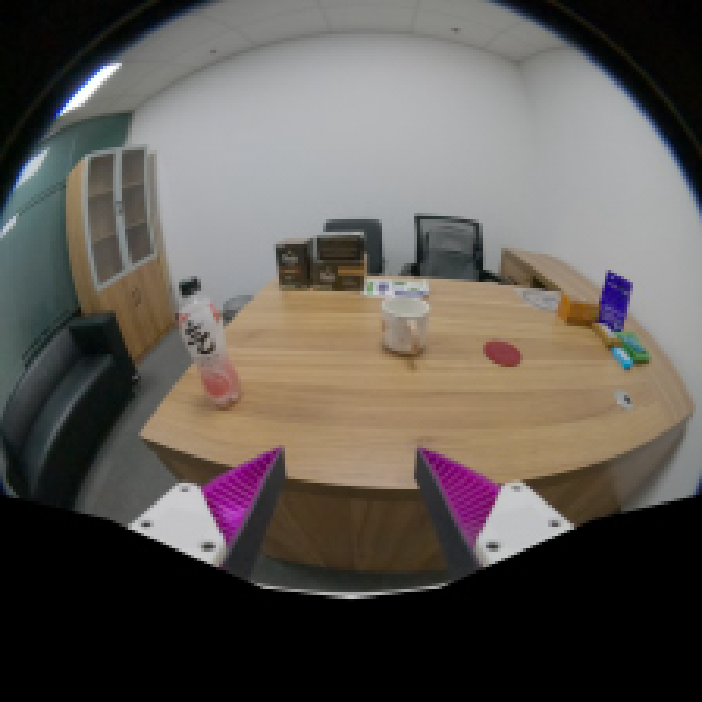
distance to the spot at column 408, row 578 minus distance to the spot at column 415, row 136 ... -0.73 metres
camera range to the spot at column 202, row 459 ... 0.33 metres
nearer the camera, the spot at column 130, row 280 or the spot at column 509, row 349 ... the spot at column 509, row 349
